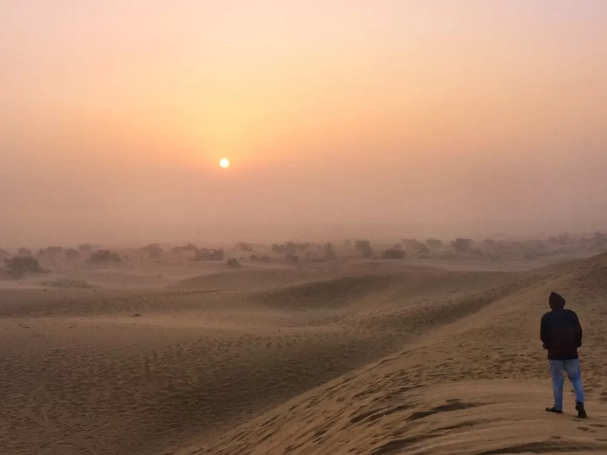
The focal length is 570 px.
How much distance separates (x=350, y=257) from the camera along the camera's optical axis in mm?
66182

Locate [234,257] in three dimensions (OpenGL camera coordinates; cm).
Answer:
(-857, -388, -7350)

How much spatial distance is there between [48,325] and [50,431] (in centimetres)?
922

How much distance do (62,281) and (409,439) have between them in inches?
1962

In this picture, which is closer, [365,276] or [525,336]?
[525,336]

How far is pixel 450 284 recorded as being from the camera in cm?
3250

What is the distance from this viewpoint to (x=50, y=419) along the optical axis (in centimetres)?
1348

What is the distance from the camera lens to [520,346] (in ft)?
39.5

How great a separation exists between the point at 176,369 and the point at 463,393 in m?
9.88

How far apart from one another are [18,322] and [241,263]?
157 feet

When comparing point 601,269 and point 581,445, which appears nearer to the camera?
point 581,445

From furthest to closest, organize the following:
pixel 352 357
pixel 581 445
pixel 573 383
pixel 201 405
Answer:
pixel 352 357 > pixel 201 405 > pixel 573 383 > pixel 581 445

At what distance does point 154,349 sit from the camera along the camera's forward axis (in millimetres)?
17555

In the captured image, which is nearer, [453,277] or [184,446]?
[184,446]

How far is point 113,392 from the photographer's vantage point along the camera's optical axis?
14.9 metres

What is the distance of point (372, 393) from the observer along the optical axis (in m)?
9.68

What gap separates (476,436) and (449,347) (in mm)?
7235

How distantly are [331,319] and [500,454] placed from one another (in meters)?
20.8

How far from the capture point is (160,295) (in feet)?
112

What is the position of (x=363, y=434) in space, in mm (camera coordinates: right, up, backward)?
(781, -2709, -7328)

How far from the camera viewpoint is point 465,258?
64204 mm

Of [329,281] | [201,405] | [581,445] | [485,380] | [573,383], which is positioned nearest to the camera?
[581,445]

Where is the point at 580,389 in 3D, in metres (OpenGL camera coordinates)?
(3.32, -1.95, -6.56)
